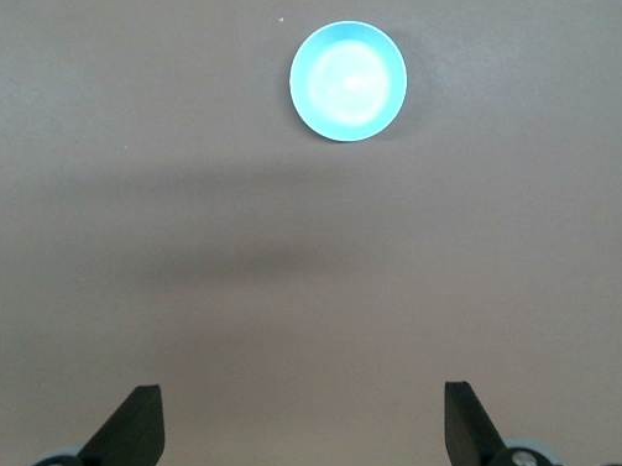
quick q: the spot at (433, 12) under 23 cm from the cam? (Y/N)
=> N
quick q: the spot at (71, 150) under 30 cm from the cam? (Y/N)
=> N
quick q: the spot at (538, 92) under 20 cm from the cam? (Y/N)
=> N
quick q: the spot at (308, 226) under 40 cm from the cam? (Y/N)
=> N
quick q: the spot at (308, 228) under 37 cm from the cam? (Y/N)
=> N
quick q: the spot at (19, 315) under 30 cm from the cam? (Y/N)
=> N
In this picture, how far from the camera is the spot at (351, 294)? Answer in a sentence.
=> Its depth is about 57.9 cm.
